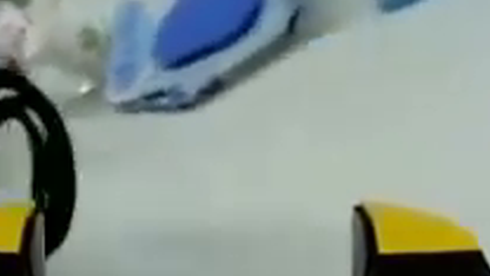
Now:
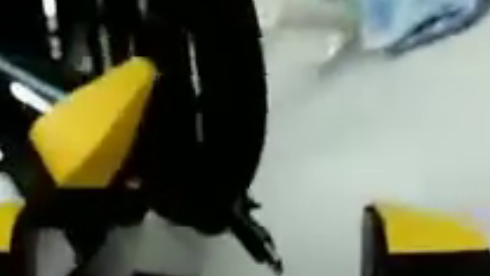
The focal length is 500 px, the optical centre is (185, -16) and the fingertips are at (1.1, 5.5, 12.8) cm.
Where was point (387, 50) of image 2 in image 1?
[121, 106]
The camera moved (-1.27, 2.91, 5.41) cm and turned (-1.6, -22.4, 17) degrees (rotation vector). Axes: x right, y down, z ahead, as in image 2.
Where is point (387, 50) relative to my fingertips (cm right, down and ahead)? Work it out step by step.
Match in image 1: (121, 106)
Lens distortion: too large to triangulate
Depth ~ 34.7 cm
Right of the camera ~ 15.0 cm
Down from the camera ~ 4.9 cm
Offset = (right, down, depth) - fingertips = (15.0, 4.9, 34.7) - (1.1, 5.5, 12.8) = (13.9, -0.6, 21.9) cm
Between the fingers? no
